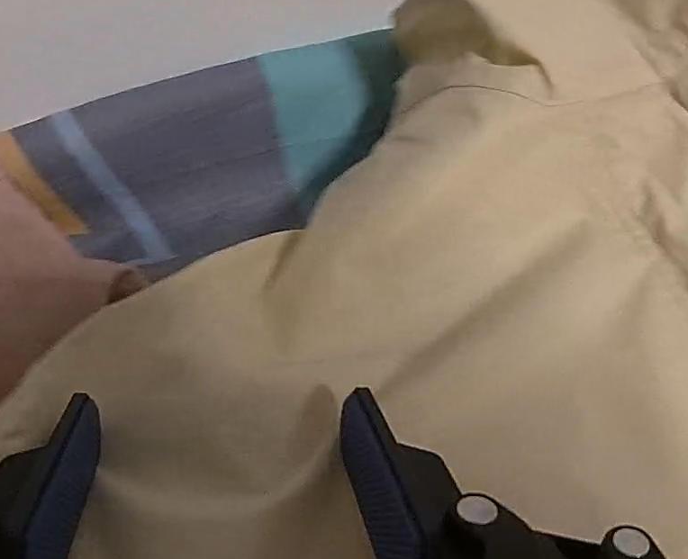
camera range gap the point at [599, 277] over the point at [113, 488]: 5.1cm
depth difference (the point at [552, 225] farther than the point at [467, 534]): 8.7cm
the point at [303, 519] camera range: 10.9cm
